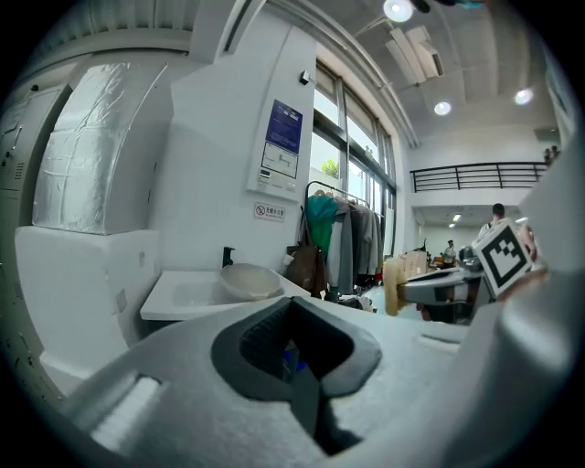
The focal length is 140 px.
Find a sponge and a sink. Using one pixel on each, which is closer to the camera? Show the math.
Sponge: at (395, 285), depth ≈ 18.5 cm
Sink: at (249, 281), depth ≈ 75.2 cm
Compare the depths: 18.5 < 75.2
Closer to the camera: sponge
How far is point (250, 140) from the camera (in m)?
0.870
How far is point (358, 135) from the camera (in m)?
2.278
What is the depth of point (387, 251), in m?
3.245
